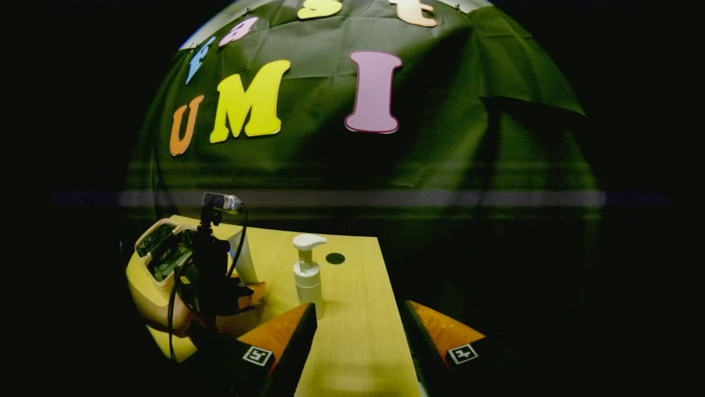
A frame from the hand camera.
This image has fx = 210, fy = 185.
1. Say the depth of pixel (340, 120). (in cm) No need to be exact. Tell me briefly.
Maybe 64 centimetres.
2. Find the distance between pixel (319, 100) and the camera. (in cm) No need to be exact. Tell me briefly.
That's 62 centimetres.
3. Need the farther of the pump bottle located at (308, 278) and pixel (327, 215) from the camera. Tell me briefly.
My answer is pixel (327, 215).
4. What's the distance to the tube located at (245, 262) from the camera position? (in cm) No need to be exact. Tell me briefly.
The tube located at (245, 262) sits about 35 centimetres away.
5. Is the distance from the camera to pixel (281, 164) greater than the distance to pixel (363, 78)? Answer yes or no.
yes
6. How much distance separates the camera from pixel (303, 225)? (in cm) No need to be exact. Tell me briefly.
79 centimetres from the camera.
